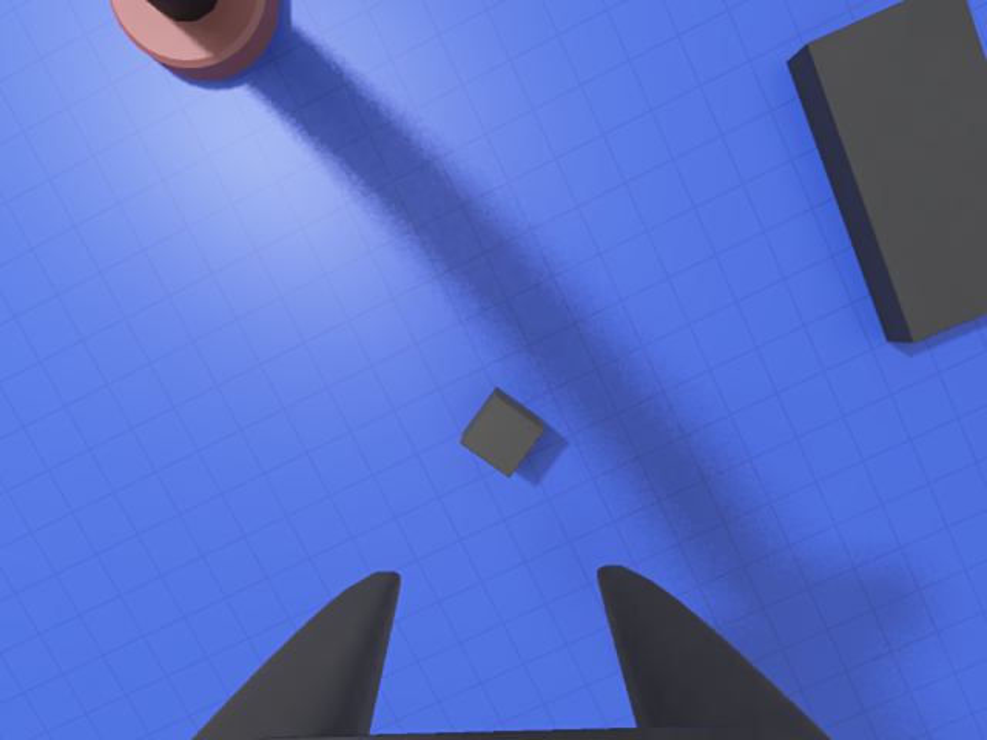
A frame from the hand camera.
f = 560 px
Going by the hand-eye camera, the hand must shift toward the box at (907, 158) up.
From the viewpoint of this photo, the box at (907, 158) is 305 mm away.
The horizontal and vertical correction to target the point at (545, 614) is 33 mm right and 154 mm down.
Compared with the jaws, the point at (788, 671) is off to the right.
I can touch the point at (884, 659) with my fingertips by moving 253 mm right, 181 mm down and 163 mm forward.
